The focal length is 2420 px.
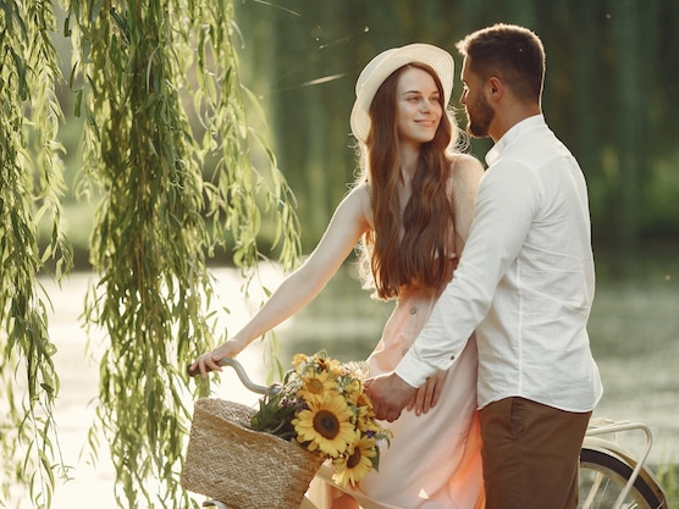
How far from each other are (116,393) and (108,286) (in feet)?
1.49

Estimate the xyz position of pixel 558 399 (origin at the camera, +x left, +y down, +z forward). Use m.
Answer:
(-0.43, 0.29, 4.80)

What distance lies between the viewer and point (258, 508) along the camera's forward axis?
465 cm

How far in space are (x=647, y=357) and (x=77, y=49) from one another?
9.29 metres

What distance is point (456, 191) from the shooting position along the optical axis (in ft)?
17.7

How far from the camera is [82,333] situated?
20.5 m

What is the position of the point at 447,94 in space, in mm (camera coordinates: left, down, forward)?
(-248, -367, 5559)

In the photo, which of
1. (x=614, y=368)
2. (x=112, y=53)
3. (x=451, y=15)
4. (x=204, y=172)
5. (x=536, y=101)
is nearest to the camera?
(x=536, y=101)

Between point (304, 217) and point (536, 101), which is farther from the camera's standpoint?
point (304, 217)

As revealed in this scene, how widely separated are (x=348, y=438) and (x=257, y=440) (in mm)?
175

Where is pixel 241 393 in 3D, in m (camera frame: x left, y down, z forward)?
(0.57, 0.81, 14.08)

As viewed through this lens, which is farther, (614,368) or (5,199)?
(614,368)

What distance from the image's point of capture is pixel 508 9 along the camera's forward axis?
1301cm

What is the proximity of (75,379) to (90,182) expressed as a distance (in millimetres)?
10253

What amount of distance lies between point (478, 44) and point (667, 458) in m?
7.36

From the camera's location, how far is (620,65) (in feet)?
46.2

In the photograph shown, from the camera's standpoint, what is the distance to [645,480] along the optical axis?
18.7ft

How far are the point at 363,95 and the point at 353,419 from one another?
3.82 feet

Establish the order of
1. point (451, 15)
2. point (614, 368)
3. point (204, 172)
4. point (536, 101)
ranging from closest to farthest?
point (536, 101), point (451, 15), point (614, 368), point (204, 172)

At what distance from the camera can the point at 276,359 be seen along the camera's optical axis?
22.9 feet

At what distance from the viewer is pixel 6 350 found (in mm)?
6633

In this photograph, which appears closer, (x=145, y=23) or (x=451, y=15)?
(x=145, y=23)

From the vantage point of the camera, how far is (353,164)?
13656 mm
